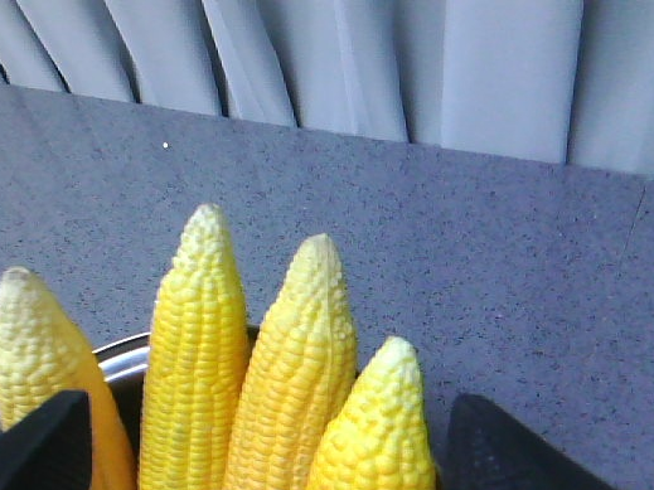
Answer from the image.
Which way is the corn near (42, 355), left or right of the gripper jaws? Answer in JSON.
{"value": "left"}
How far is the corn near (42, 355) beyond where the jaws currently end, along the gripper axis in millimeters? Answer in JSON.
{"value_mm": 116}
